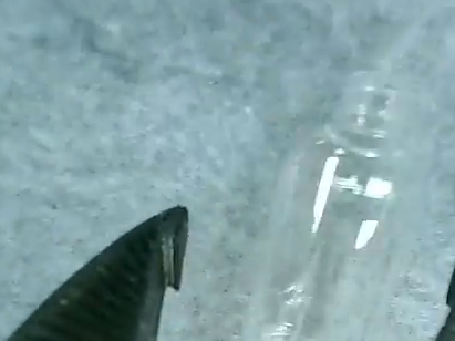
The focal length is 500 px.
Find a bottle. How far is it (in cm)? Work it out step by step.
Position in the image: (327, 264)
Opposite edges: (268, 221), (400, 266)
Apparent span = √((400 − 268)² + (266 − 221)²) = 139 px
True span ≈ 5.0 cm
Depth = focal length × true span / apparent span = 500 × 5.0 / 139 = 18.0 cm
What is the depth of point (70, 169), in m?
0.165
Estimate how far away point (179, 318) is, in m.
0.190
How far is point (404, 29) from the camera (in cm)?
14.3
